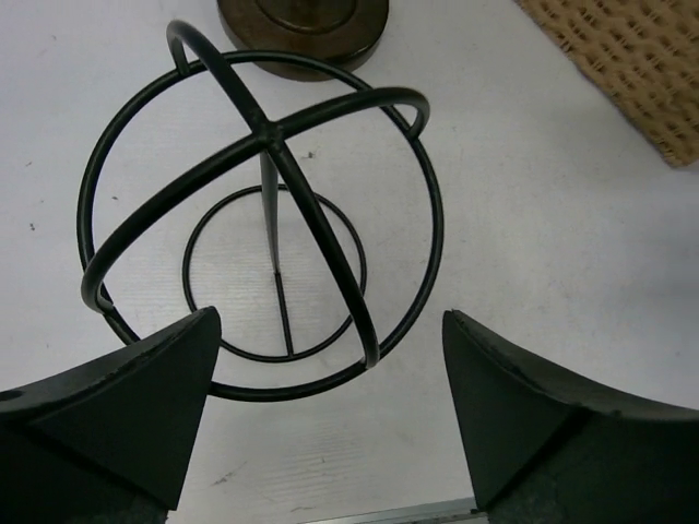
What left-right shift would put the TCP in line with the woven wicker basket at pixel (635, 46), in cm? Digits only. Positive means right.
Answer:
+26.0
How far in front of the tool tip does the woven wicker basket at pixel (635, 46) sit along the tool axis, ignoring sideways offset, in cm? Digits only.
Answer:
31.9
